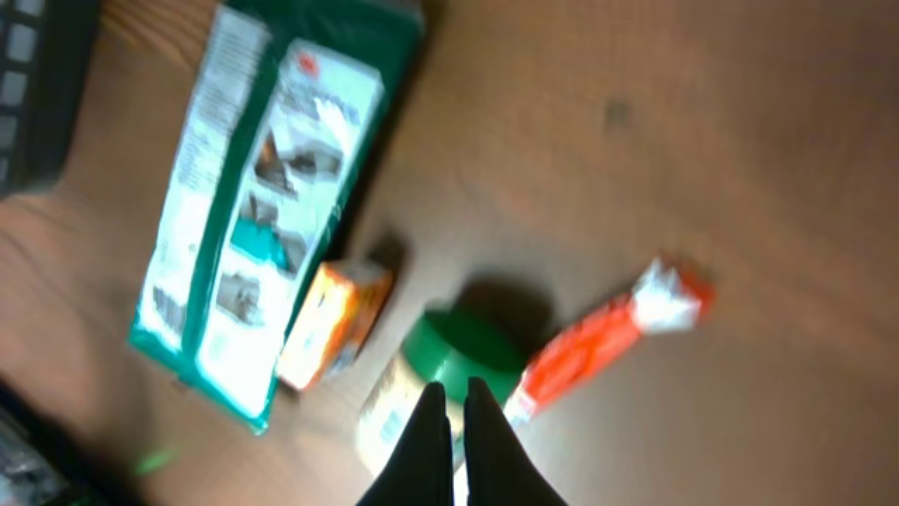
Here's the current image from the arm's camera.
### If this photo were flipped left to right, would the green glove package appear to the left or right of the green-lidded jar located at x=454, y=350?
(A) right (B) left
A

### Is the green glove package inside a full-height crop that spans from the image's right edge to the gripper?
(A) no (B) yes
A

